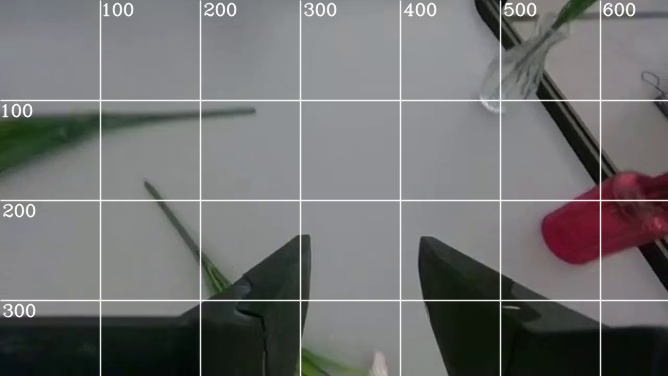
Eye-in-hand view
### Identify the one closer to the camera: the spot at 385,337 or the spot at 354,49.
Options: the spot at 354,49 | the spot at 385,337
the spot at 385,337

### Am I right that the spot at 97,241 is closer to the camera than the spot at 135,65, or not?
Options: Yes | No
Yes

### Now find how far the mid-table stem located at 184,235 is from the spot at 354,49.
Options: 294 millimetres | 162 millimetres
294 millimetres

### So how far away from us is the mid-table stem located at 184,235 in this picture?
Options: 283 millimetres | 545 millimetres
283 millimetres

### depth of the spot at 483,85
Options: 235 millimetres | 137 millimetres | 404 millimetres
404 millimetres

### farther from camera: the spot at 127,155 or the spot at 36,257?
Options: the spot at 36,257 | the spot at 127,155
the spot at 127,155

